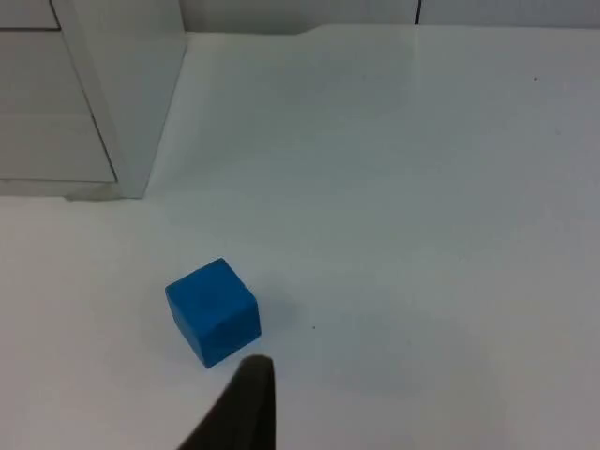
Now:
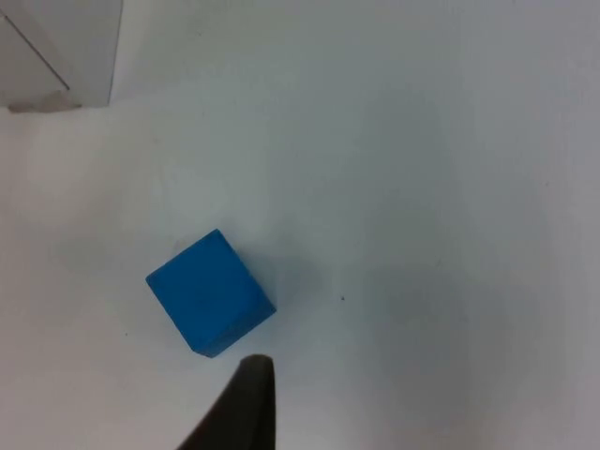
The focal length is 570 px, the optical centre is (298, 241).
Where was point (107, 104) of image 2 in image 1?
[141, 197]
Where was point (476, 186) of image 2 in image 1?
[416, 253]
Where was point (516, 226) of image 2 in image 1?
[446, 280]
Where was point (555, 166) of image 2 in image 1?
[473, 242]
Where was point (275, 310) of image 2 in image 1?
[260, 334]
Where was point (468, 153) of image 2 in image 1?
[409, 233]
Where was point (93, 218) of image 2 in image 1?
[121, 270]
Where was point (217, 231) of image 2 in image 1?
[221, 259]
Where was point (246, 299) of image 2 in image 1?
[241, 301]
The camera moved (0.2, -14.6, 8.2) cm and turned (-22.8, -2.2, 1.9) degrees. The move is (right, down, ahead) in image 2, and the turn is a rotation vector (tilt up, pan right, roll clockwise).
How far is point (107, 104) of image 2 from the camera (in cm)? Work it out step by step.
In image 1: (141, 197)
Lens distortion: small
Corrected for the turn = (141, 197) rotated by (22.8, 2.2, -1.9) degrees = (142, -44)
Shift in y = -44 − 104 = -148 px
Pixels from centre = -44 − 241 = -285 px
Depth = (focal length × move down − pixels from centre × move ahead) / shift = (570 × (-14.6) − (-285) × 8.2) / (-148) = (-8322 − (-2337)) / (-148) = -5985 / (-148) = 40.4 cm
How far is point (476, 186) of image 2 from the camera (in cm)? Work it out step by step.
In image 1: (416, 253)
Lens distortion: small
Corrected for the turn = (416, 253) rotated by (22.8, 2.2, -1.9) degrees = (446, 10)
Shift in y = 10 − 186 = -176 px
Pixels from centre = 10 − 241 = -231 px
Depth = (focal length × move down − pixels from centre × move ahead) / shift = (570 × (-14.6) − (-231) × 8.2) / (-176) = (-8322 − (-1894.2)) / (-176) = -6427.8 / (-176) = 36.5 cm
